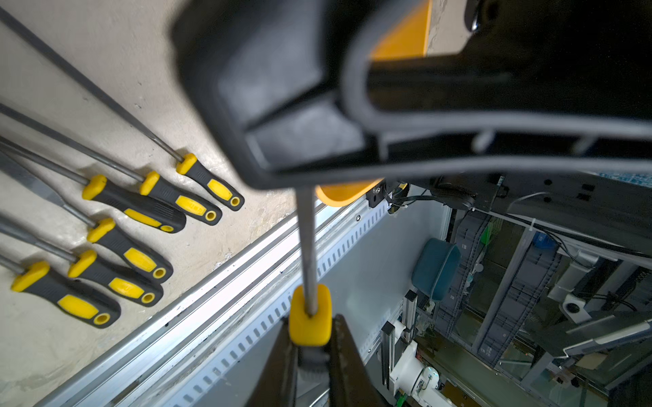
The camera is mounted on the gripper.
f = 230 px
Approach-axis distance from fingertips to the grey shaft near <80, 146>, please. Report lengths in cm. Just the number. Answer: 6.2
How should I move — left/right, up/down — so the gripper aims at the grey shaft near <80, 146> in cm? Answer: 13.0 to the left, 5.5 up
